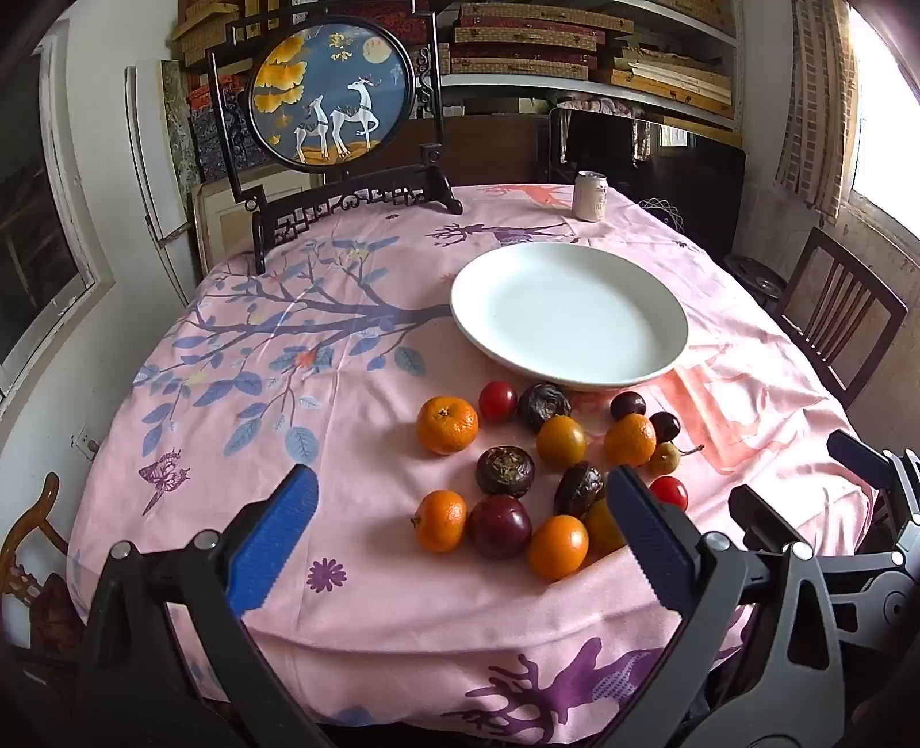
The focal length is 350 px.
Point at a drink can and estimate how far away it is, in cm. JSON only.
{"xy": [589, 198], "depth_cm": 57.0}
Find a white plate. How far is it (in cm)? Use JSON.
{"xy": [573, 315], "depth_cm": 37.2}
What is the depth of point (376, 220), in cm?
62.4
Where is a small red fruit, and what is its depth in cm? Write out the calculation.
Location: (496, 398)
Edges: (497, 381), (497, 422)
Span in pixels = 422 − 381 = 41 px
Real span ≈ 3.2 cm
Depth = focal length × real span ÷ span in pixels = 350 × 3.2 ÷ 41 = 27.3 cm
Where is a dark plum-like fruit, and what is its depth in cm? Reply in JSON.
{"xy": [496, 523], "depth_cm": 18.9}
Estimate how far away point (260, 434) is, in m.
0.273
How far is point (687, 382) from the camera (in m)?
0.297
